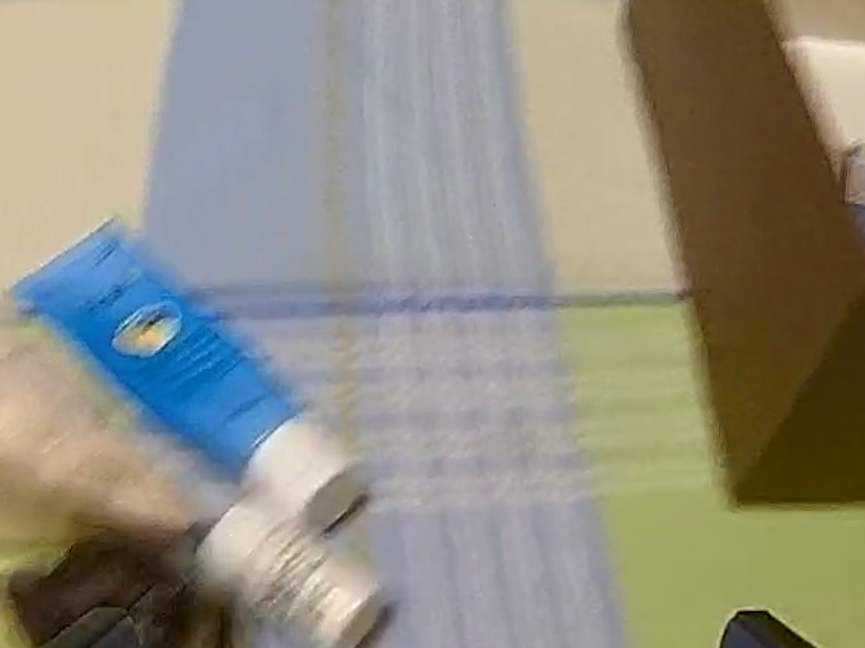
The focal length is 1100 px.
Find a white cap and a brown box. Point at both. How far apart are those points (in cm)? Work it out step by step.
White cap: at (301, 473), depth ≈ 30.9 cm
Brown box: at (850, 380), depth ≈ 28.3 cm
Difference in the image plane ≈ 15.2 cm
Depth difference = 30.9 − 28.3 = 2.6 cm
Total distance = √(difference in the image plane² + depth difference²) = √(15.2² + 2.6²) = 15.4 cm
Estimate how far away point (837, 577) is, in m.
0.333
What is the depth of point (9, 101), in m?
0.415
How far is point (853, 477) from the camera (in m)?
0.331
